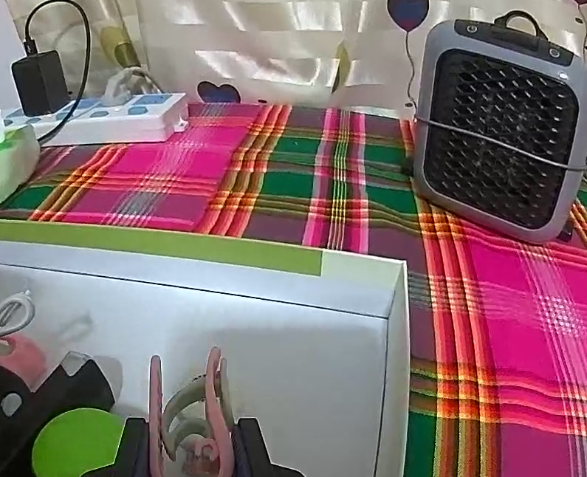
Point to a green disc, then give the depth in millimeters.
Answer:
[74,452], 119 millimeters

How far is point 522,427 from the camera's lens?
17.1 centimetres

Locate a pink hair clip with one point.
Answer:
[189,458]

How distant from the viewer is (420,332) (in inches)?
8.50

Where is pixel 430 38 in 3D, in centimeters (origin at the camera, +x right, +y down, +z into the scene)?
(9.5, -13.3, 27.1)

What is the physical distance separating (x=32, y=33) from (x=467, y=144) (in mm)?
486

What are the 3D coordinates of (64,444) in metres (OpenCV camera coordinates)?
(-0.072, 0.066, 0.121)

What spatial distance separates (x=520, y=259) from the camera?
0.904ft

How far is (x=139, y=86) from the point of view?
17.93 inches

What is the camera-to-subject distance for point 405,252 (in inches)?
10.63

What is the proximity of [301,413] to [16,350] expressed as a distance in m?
0.125

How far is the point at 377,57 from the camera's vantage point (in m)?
0.425

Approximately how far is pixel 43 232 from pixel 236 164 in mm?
173

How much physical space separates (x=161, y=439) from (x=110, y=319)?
0.398 feet

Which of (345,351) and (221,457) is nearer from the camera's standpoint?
(221,457)

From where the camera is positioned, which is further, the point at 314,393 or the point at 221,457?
the point at 314,393

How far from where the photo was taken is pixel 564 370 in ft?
0.653

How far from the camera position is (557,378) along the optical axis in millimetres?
195

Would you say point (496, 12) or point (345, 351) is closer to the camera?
point (345, 351)
